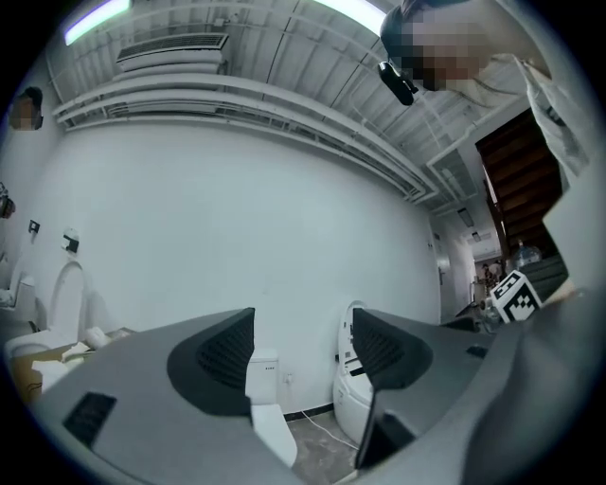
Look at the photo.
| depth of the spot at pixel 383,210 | 1.69m |
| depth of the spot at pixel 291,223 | 1.11m |
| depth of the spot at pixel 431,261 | 1.97m |
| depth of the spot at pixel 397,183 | 1.79m |
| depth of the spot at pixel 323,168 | 1.46m |
